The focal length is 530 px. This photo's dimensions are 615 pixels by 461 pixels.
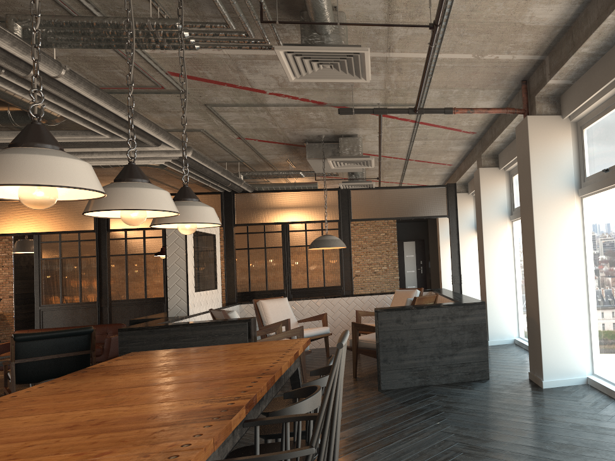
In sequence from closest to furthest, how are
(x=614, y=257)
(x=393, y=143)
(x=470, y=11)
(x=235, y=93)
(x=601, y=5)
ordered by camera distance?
(x=601, y=5) < (x=470, y=11) < (x=614, y=257) < (x=235, y=93) < (x=393, y=143)

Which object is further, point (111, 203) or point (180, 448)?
point (111, 203)

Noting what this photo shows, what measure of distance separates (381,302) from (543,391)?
4447 mm

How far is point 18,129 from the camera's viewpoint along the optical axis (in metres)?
7.47

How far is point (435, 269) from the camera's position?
15.7 m

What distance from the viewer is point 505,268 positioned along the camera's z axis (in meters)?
7.41

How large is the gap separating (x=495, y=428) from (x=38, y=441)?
114 inches

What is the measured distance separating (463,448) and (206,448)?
7.72 ft

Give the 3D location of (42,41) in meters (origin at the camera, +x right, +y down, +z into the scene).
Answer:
(-1.65, -1.24, 4.21)

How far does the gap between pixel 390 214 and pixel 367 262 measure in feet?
16.0

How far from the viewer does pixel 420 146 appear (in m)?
8.06

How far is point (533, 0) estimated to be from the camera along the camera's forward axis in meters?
3.47

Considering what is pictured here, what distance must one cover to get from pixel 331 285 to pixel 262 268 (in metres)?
1.34

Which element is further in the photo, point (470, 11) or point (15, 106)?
point (15, 106)

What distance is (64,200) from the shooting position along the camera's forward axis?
221 cm

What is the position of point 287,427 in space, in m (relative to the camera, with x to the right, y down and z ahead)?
(-0.06, 0.75, 2.10)

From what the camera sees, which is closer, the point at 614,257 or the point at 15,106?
the point at 614,257

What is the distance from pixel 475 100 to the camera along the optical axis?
573 centimetres

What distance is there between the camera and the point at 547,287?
4663 millimetres

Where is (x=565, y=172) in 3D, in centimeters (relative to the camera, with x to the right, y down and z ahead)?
(246, -59, 471)

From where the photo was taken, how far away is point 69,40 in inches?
164

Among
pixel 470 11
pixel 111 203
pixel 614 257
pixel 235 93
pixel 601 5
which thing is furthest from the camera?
pixel 235 93

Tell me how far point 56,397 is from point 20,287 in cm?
1418
